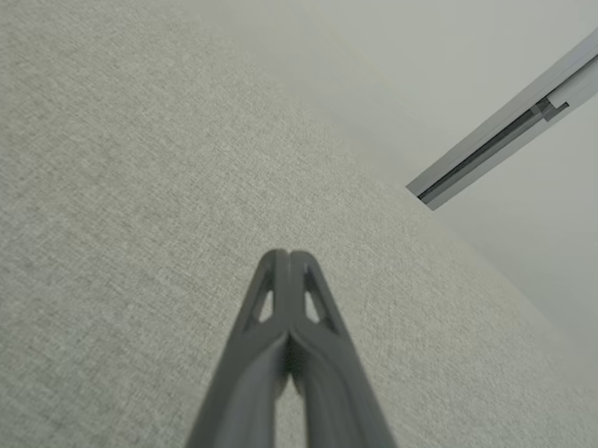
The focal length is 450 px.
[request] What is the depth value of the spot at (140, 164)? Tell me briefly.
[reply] Estimated at 20.8 centimeters.
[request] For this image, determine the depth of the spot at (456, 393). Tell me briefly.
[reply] Somewhere near 25.2 centimeters.
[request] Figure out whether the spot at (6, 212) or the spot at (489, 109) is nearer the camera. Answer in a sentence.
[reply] The spot at (6, 212) is closer to the camera.
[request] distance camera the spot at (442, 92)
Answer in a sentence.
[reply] The spot at (442, 92) sits about 65.8 centimeters away.
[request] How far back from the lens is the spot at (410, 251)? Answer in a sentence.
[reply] I'd estimate 33.1 centimeters.
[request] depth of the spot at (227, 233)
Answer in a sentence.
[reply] The depth is 21.6 centimeters.
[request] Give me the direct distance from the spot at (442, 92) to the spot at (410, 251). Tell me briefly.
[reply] Roughly 41.1 centimeters in a straight line.
